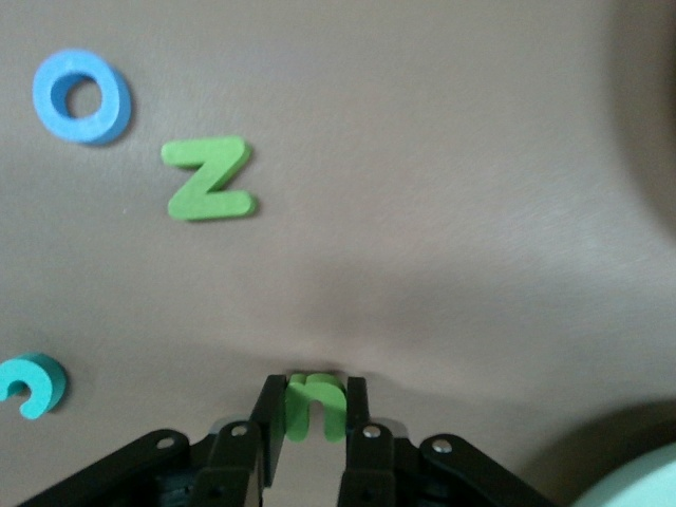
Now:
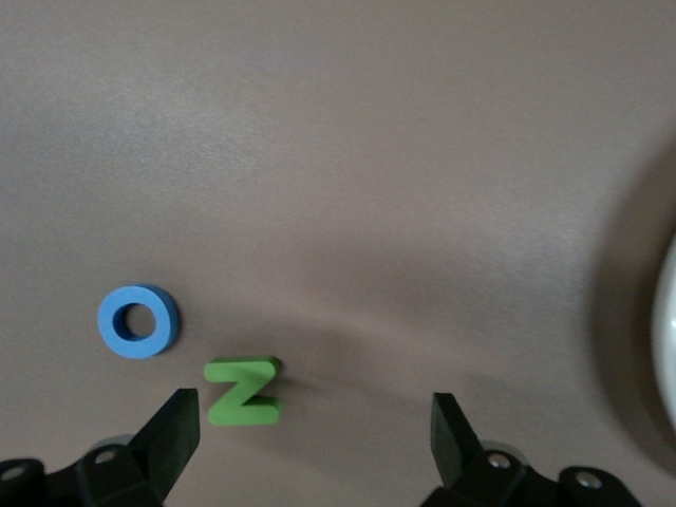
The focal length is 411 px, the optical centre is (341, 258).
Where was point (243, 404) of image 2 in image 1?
[209, 190]
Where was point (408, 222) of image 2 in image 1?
out of view
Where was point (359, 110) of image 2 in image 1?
out of view
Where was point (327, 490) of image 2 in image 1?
[316, 311]
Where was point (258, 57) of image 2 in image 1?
out of view
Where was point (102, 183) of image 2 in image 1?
out of view
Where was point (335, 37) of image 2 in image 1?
out of view
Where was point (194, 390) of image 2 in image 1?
on the gripper
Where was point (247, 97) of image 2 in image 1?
out of view
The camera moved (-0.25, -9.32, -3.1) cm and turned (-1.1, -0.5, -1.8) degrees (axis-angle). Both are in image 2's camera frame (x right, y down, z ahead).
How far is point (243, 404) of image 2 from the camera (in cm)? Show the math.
Match in image 1: (209, 190)
Lens distortion: small
Without the rotation = (209, 190) rotated by (1.1, 0.5, 1.8) degrees = (215, 178)
Shift in y = 178 - 404 = -226 px
Pixels from centre = 178 - 258 = -80 px
Depth = (focal length * move down - pixels from centre * move ahead) / shift = (411 * (-9.32) - (-80) * (-3.1)) / (-226) = (-3830.52 - 248) / (-226) = -4078.52 / (-226) = 18.0 cm
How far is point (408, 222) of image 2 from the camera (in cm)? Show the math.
Match in image 1: out of view, so can't triangulate
Depth by eye: about 18.0 cm
